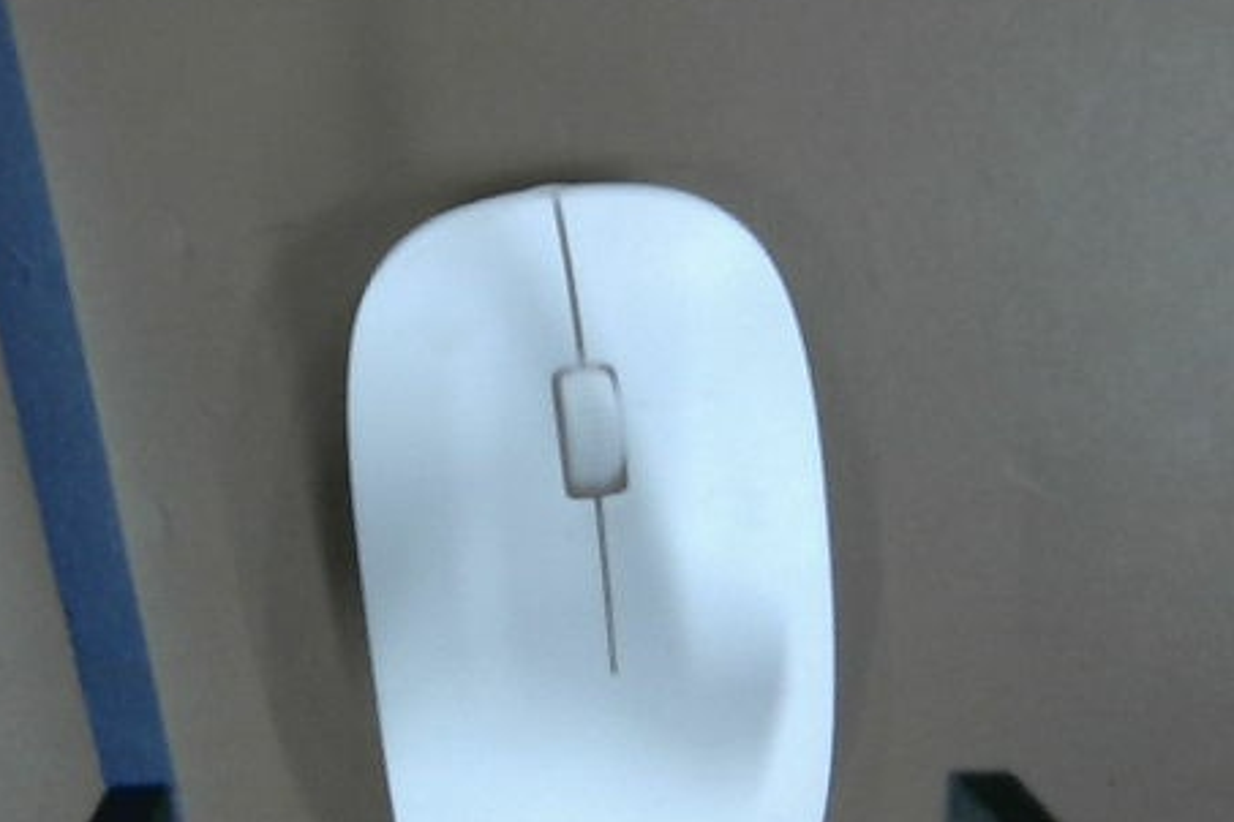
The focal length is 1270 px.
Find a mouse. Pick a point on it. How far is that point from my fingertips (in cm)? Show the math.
Where the fingertips would meet: pixel (550, 807), depth ≈ 16.0 cm
Mouse: pixel (589, 494), depth ≈ 14.5 cm
Forward = object depth − fingertip depth = 14.5 − 16.0 = -1.5 cm
Right of the fingertips ≈ 0.3 cm
Down from the fingertips ≈ -4.1 cm
Straight-line distance = √(forward² + right² + down²) = √((-1.5)² + 0.3² + (-4.1)²) = 4.4 cm
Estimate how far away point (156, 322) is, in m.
0.158
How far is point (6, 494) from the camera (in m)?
0.163
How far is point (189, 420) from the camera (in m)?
0.162
